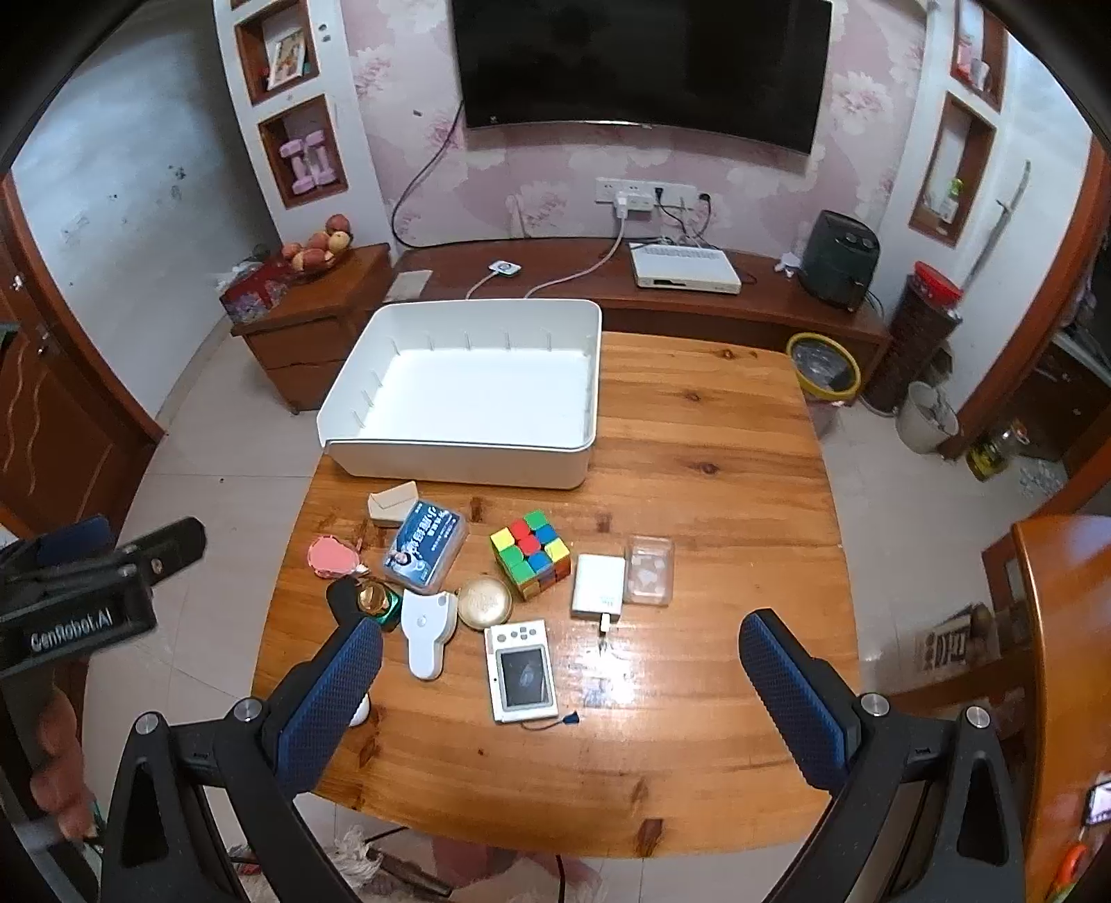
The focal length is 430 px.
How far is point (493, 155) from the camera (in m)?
1.012
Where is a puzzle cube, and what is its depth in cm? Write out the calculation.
Position in the image: (530, 550)
Edge pixels: (503, 571), (559, 537)
Size in the image = sqrt((559 - 503)^2 + (571 - 537)^2) = 66 px
Real size ≈ 5.5 cm
Depth = focal length * real size / size in the image = 430 * 5.5 / 66 = 35.8 cm
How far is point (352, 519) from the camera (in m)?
0.437
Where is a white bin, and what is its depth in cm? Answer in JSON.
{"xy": [484, 390], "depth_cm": 52.6}
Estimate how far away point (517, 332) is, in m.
0.538
